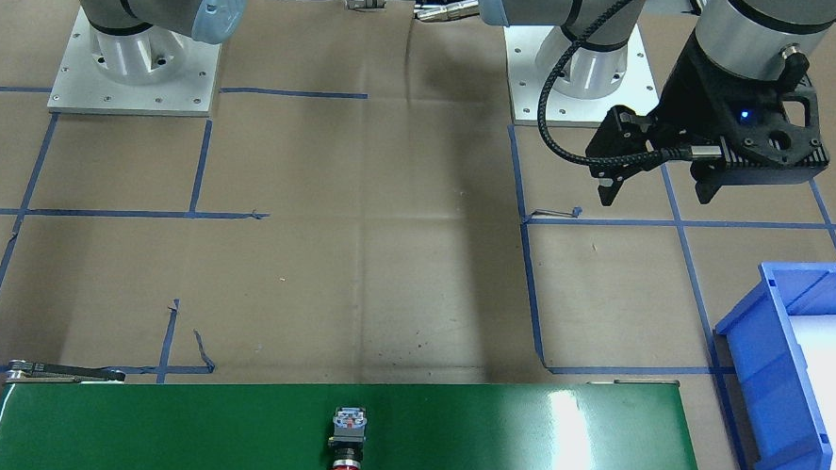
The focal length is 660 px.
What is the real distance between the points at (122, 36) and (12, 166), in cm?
25.6
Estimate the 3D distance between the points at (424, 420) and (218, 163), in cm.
52.9
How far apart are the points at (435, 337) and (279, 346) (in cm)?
20.8
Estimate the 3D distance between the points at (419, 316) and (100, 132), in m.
0.59
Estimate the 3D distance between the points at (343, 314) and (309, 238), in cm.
13.2
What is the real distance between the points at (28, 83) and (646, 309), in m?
1.04
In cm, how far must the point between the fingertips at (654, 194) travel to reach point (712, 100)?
16.7
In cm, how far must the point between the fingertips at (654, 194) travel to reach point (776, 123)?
17.3
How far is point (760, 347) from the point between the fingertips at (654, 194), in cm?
34.7
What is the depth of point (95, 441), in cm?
72.4
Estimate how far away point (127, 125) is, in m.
1.04
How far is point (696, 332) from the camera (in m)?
0.90
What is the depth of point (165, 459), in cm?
72.1
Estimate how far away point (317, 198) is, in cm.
99.0
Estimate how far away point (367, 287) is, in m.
0.91
